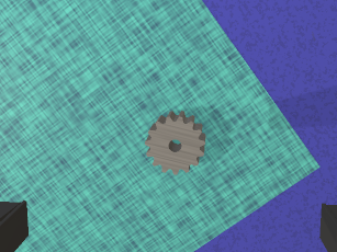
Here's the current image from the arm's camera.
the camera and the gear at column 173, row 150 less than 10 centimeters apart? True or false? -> false
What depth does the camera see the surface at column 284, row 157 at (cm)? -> 25.6 centimeters
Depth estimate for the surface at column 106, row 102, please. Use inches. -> 10.2 inches
